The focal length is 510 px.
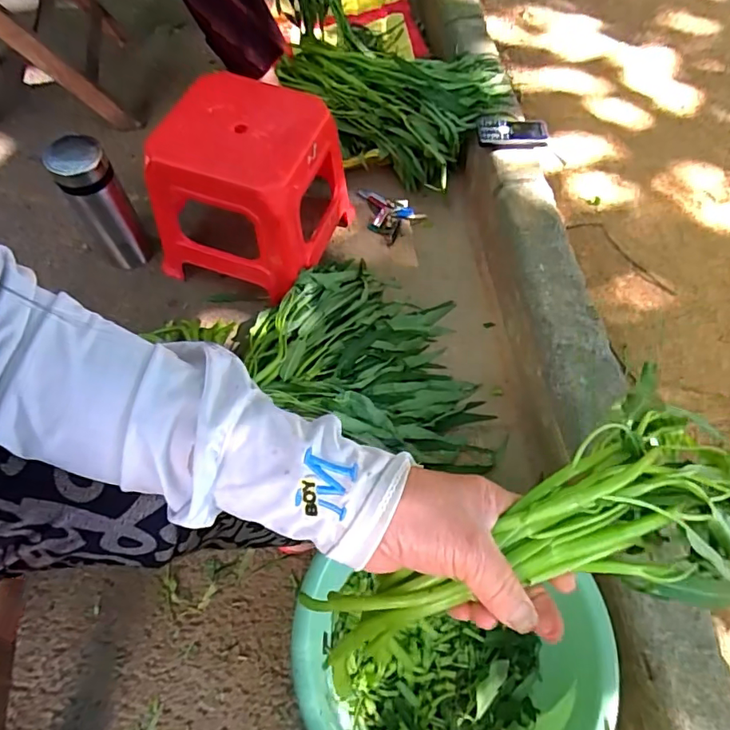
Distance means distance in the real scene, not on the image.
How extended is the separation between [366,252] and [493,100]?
366 millimetres

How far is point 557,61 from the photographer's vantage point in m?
1.152

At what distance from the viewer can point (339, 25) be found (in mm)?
1131

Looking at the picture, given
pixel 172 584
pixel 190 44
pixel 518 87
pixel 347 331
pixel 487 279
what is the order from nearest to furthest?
pixel 172 584 → pixel 347 331 → pixel 487 279 → pixel 518 87 → pixel 190 44

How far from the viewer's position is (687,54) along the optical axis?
1151 millimetres

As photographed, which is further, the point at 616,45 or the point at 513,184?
the point at 616,45

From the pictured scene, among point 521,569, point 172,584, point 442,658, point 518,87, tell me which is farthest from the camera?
point 518,87

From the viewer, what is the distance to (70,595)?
2.211 ft

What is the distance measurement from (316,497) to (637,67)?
4.222 ft

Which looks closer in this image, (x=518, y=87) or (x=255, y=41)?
(x=255, y=41)

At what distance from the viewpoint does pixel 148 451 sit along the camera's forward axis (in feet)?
0.844

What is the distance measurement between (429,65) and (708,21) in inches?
29.75

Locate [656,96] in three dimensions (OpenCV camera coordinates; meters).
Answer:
(0.609, -0.562, 1.066)

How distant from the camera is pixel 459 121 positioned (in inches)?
37.06

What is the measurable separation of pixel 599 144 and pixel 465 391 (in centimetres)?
60.1

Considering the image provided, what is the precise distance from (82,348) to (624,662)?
62.7 cm

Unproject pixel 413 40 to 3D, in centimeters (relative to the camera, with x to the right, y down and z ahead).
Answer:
(11.3, -75.6, 118.8)

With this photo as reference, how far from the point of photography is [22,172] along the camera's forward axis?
3.484 ft

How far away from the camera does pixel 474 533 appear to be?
0.842ft

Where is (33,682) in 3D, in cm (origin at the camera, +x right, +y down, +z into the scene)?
(-40.5, 38.7, 62.8)

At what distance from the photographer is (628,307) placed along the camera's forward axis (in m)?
0.825

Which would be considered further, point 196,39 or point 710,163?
point 196,39

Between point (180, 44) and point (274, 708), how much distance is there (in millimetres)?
1382
